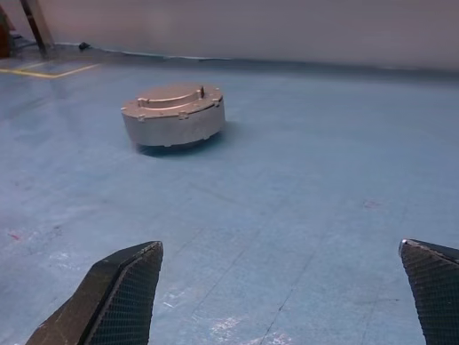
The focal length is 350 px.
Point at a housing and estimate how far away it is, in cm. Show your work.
Pixel: (174, 115)
Edge pixels: (123, 120), (224, 112)
Size in the image = √((224 − 123)² + (120 − 112)²) = 101 px
Actual size ≈ 9.1 cm
Depth = focal length × actual size / size in the image = 350 × 9.1 / 101 = 31.5 cm
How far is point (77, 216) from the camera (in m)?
0.242
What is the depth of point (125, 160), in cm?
30.9
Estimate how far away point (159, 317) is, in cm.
16.6
